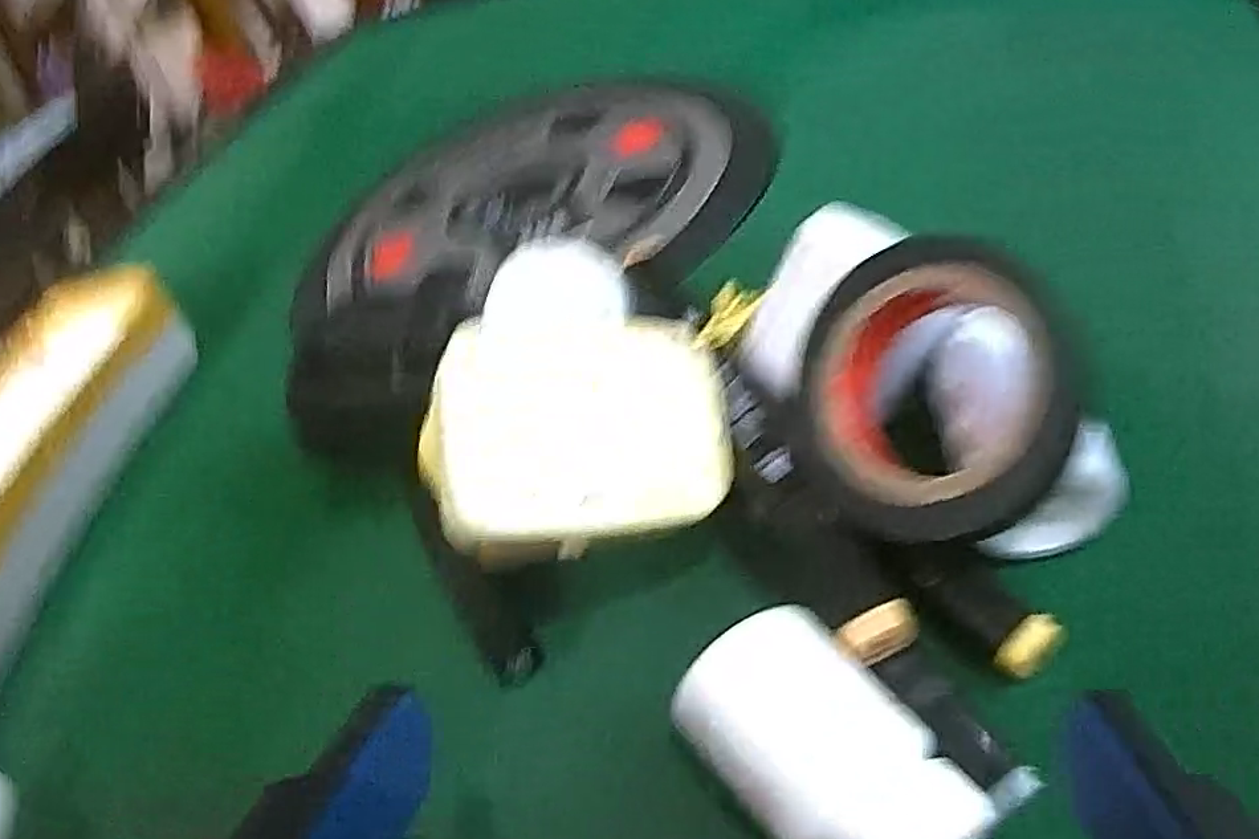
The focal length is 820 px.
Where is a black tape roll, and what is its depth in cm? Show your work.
Location: (880, 495)
Opposite edges: (915, 542), (966, 239)
Span in pixels = sqrt((966 - 915)^2 + (542 - 239)^2) = 307 px
Real span: about 6.3 cm
Depth = focal length * real span / span in pixels = 820 * 6.3 / 307 = 16.8 cm
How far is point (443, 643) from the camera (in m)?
0.208
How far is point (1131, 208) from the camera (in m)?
0.276
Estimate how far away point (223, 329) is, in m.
0.351
